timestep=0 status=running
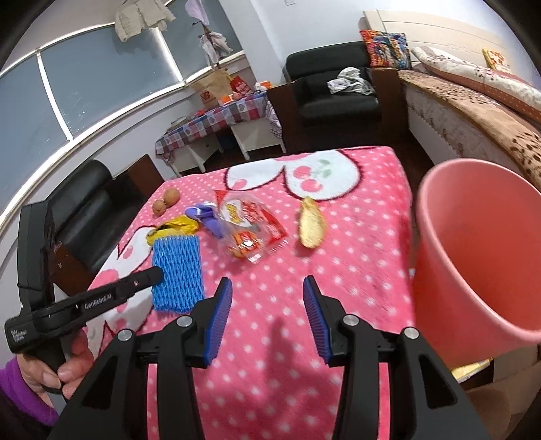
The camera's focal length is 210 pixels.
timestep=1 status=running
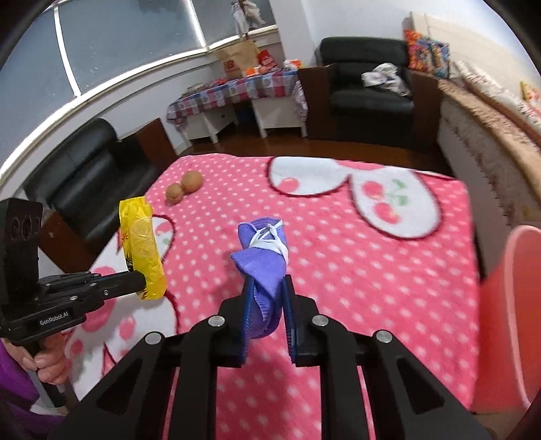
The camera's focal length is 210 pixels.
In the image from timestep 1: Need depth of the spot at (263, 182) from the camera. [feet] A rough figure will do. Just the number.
1

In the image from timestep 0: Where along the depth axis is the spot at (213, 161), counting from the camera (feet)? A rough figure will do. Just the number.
7

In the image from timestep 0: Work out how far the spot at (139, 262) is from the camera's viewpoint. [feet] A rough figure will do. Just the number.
1

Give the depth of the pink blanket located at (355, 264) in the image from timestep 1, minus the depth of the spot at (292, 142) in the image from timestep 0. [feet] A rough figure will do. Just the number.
-4

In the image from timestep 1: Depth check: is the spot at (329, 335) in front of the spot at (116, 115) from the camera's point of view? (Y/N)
Y

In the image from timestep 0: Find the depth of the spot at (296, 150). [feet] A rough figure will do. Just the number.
5

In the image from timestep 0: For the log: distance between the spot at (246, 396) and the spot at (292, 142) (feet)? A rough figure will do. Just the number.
5

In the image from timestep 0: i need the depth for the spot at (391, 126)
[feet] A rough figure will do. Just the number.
4

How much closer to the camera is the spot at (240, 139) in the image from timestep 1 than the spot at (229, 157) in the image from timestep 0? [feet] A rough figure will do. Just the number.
1

